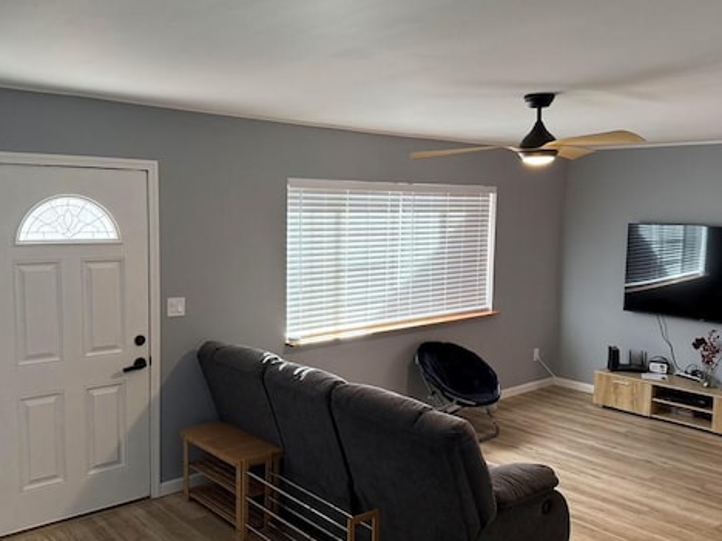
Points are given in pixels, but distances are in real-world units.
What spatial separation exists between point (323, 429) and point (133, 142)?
196cm

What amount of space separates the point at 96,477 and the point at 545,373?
4.53 metres

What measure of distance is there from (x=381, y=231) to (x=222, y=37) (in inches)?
124

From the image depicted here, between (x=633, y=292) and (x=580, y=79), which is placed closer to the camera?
(x=580, y=79)

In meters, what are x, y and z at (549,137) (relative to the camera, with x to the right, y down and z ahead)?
(0.98, -0.69, 3.69)

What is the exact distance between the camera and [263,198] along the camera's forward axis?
4.60 meters

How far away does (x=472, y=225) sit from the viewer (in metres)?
6.25

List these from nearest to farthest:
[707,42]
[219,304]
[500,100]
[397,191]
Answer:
1. [707,42]
2. [500,100]
3. [219,304]
4. [397,191]

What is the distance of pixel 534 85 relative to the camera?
327 cm

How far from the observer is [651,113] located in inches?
164

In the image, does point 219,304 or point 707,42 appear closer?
point 707,42

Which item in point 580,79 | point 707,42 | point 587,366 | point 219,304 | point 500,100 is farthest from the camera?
point 587,366

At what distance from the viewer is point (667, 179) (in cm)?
620

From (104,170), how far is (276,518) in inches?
84.1

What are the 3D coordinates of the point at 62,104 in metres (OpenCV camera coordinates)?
(-1.58, -0.88, 3.71)

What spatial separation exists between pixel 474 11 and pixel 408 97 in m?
1.58

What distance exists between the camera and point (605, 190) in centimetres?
663

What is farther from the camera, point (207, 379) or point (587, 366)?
point (587, 366)

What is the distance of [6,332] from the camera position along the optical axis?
362 centimetres

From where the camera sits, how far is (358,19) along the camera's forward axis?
2.19 metres

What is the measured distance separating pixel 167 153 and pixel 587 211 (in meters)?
4.24

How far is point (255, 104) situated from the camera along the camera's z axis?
394 cm

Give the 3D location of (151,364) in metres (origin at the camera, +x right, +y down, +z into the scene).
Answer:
(-1.24, 0.56, 4.17)
